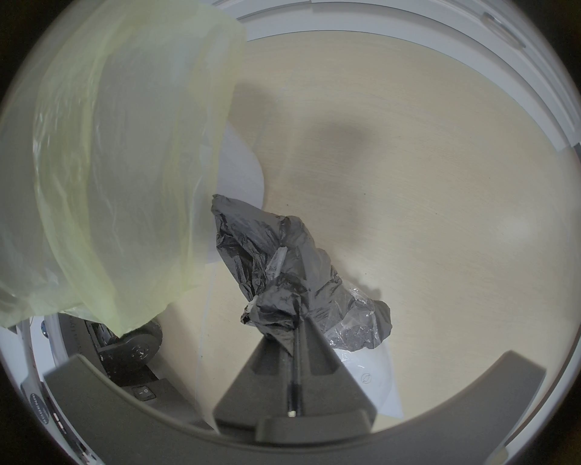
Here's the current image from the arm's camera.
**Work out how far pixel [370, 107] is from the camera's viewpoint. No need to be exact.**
about 16 centimetres

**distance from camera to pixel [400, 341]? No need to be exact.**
about 14 centimetres

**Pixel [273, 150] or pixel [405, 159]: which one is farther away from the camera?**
pixel [273, 150]

